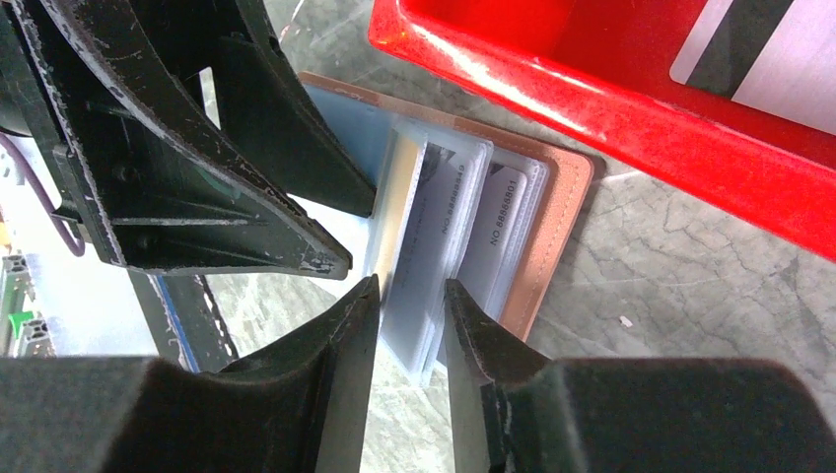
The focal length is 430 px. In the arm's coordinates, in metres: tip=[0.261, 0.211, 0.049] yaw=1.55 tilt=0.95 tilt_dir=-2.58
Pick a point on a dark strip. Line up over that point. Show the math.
Dark strip: pixel (727, 59)
Spot straight below the gripper: (469, 269)
Offset right in the picture: about 0.085 m
Offset up in the picture: about 0.071 m
Picture right, in the arm's axes = (cos(yaw), sin(yaw)) = (cos(1.55), sin(1.55)) = (0.021, 1.000)
Picture up, in the arm's axes = (-sin(yaw), cos(yaw)) = (-1.000, 0.021)
Move = offset right * picture right + offset up * picture up = 0.085 * (0.021, 1.000) + 0.071 * (-1.000, 0.021) = (-0.069, 0.086) m
New position = tip + move = (0.261, 0.211) + (-0.069, 0.086) = (0.192, 0.297) m
Length of the move = sqrt((-0.069)^2 + 0.086^2) = 0.110 m
Lined up before the move (within 0.02 m)? 0.110 >= 0.02, so no
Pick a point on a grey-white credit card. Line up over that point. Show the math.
Grey-white credit card: pixel (756, 56)
Spot straight below the gripper: (469, 269)
Offset right in the picture: about 0.092 m
Offset up in the picture: about 0.071 m
Picture right, in the arm's axes = (cos(yaw), sin(yaw)) = (cos(1.55), sin(1.55)) = (0.021, 1.000)
Picture up, in the arm's axes = (-sin(yaw), cos(yaw)) = (-1.000, 0.021)
Move = offset right * picture right + offset up * picture up = 0.092 * (0.021, 1.000) + 0.071 * (-1.000, 0.021) = (-0.069, 0.093) m
New position = tip + move = (0.261, 0.211) + (-0.069, 0.093) = (0.192, 0.304) m
Length of the move = sqrt((-0.069)^2 + 0.093^2) = 0.116 m
Lined up before the move (within 0.02 m)? 0.116 >= 0.02, so no
